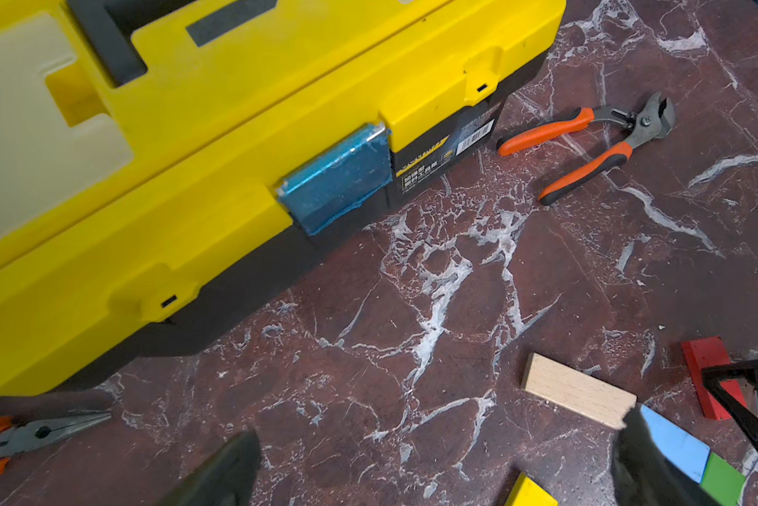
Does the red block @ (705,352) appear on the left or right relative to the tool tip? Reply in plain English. Measured against the claw, the red block @ (705,352) lies right.
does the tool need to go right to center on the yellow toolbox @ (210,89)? No
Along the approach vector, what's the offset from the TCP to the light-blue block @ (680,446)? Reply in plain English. The forward distance from the fingertips along the gripper's axis to the light-blue block @ (680,446) is 4.9 inches.
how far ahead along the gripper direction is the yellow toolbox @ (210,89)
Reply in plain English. For the fingertips to be even with the yellow toolbox @ (210,89), the arm must advance 4.6 inches.
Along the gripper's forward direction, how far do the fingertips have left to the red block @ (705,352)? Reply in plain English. The approach depth from the fingertips to the red block @ (705,352) is about 6.9 inches.
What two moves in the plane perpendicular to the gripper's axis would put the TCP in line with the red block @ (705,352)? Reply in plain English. The sideways and vertical offset from the gripper's axis to the red block @ (705,352) is 9.3 inches right and 5.3 inches down.
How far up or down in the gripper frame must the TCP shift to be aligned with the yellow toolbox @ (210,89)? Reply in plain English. In the wrist camera image, the vertical offset of the yellow toolbox @ (210,89) from the gripper's pointing line is 2.8 inches up.
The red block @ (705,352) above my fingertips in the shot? Yes.
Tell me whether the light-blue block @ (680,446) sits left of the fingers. No
